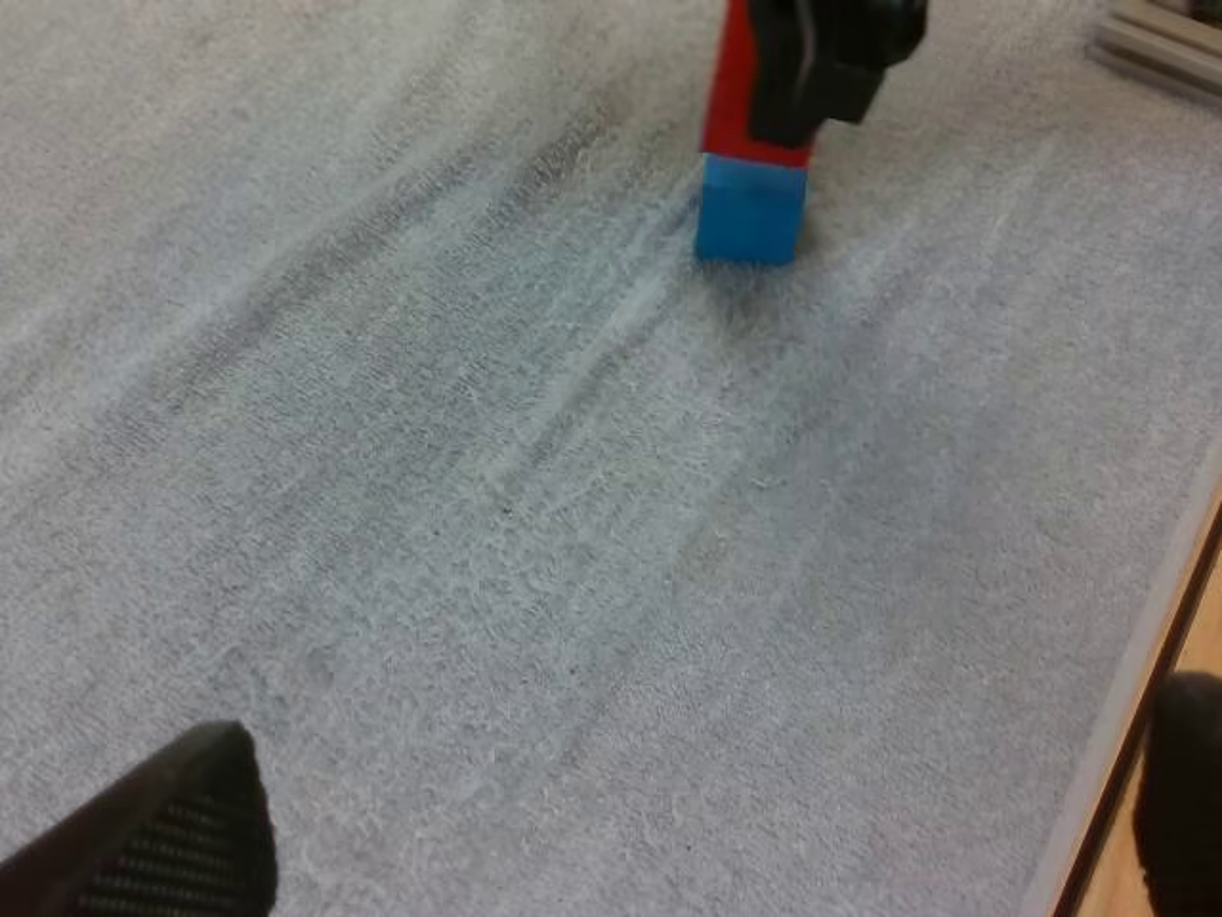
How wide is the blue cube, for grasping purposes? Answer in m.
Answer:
0.037
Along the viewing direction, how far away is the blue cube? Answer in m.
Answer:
0.435
